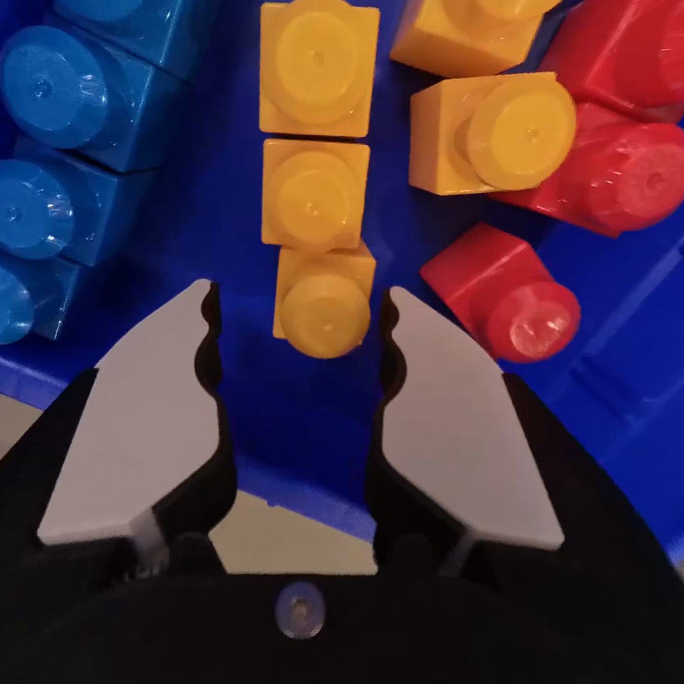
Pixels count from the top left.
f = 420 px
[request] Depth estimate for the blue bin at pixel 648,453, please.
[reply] 12.2 cm
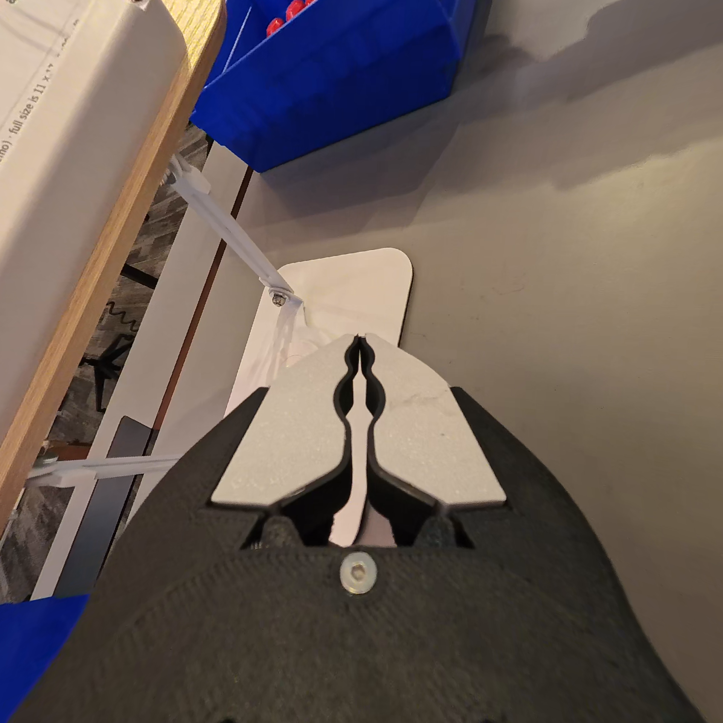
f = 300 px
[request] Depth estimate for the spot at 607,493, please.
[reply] 13.3 cm
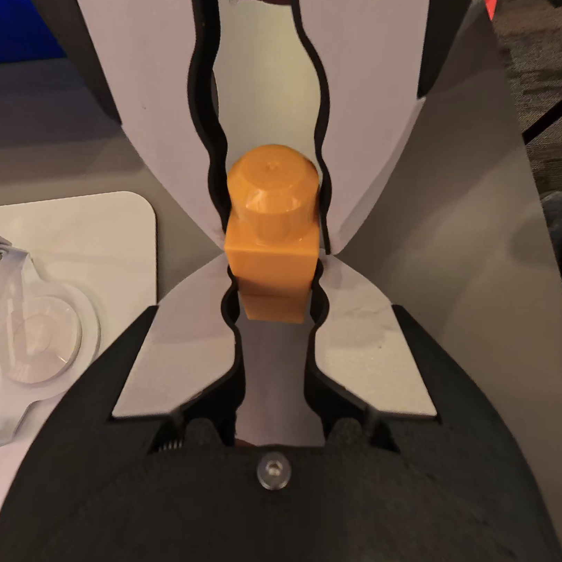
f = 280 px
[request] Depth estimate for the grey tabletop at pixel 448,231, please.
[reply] 21.1 cm
